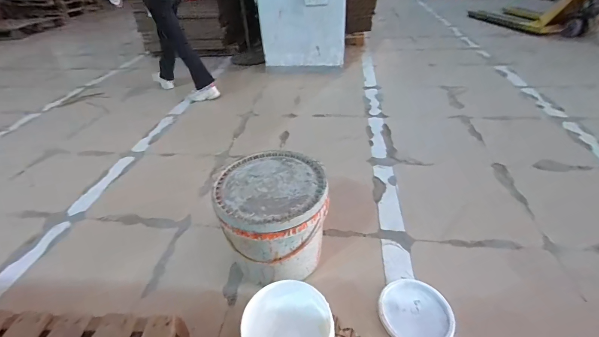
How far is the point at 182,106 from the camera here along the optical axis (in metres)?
2.10

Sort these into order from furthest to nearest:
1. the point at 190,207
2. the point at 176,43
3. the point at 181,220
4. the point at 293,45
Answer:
the point at 293,45 → the point at 176,43 → the point at 190,207 → the point at 181,220

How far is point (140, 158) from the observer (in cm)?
156.3

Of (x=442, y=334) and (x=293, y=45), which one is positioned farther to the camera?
(x=293, y=45)

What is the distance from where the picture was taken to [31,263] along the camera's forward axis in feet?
3.44

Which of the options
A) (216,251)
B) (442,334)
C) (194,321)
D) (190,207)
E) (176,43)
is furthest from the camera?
(176,43)

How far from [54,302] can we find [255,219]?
0.71 meters

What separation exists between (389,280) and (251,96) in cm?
161.6

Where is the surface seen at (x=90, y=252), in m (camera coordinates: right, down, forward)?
(-0.778, 0.314, 1.095)

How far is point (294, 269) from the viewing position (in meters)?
0.91

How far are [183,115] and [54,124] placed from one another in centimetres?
76.2

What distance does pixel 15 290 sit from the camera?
3.066 ft

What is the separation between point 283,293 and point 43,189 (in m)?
1.34

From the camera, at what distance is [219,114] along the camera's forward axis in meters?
2.00

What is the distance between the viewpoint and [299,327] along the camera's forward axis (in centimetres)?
69.9

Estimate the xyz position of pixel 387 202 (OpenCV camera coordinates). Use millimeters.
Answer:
(371, 143, 1236)

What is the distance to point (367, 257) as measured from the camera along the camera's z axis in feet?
3.39

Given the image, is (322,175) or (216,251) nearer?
(322,175)

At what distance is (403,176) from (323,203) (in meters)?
0.73

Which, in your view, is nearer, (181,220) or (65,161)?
(181,220)

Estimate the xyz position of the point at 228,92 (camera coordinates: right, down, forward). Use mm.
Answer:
(-531, -566, 2195)

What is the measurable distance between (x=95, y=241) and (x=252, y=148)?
0.81 m

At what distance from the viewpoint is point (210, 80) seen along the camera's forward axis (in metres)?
2.07
